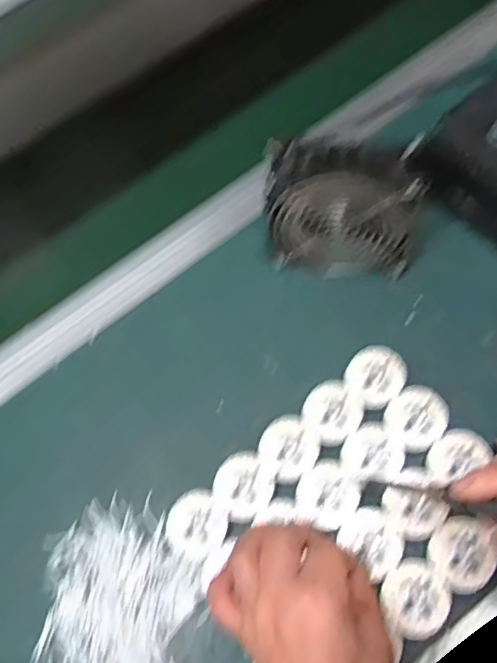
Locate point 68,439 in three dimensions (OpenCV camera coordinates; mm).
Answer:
(-156, 94, 502)

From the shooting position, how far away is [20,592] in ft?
1.46

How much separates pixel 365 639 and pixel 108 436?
0.28m

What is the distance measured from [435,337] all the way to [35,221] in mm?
720

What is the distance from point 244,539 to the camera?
402mm

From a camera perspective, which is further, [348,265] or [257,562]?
[348,265]

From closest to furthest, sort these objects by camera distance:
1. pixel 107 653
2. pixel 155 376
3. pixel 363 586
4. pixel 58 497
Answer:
1. pixel 363 586
2. pixel 107 653
3. pixel 58 497
4. pixel 155 376

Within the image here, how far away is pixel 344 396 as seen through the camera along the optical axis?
46.5 centimetres

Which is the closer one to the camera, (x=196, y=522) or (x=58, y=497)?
(x=196, y=522)

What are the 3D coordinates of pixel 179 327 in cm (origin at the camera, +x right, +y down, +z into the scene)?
(-6.7, -0.4, 56.5)

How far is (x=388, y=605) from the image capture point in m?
0.40

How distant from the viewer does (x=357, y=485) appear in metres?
0.43

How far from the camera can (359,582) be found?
37.6 cm

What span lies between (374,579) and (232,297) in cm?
28.5

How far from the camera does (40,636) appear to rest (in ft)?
1.42

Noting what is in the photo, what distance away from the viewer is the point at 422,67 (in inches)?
30.14

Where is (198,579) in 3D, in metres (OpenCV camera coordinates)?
(-0.037, 0.183, 0.429)

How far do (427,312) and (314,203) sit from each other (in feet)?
0.47

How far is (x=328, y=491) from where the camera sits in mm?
435

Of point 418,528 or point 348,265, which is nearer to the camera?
point 418,528

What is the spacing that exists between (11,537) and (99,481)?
0.08 metres

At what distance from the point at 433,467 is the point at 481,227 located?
0.719 feet

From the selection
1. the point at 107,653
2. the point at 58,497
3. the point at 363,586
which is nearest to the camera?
the point at 363,586
